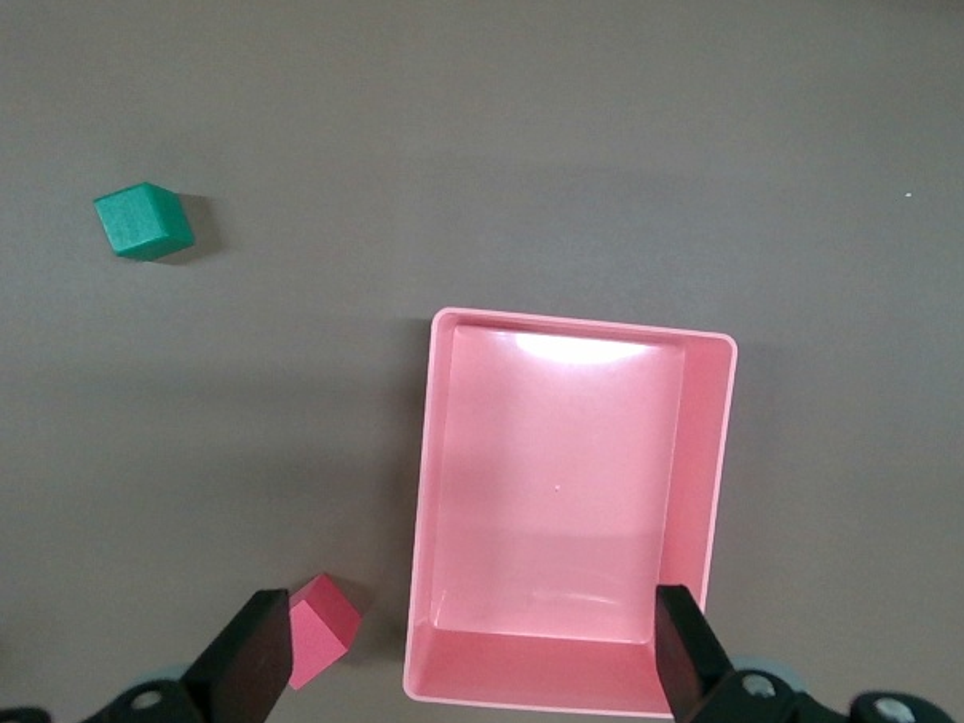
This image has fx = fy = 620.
### Is the pink bin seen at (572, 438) sitting left or right of the fingertips?
Right.

### How far forward is the pink bin, measured from the fingertips along where the gripper points?
~415 mm.

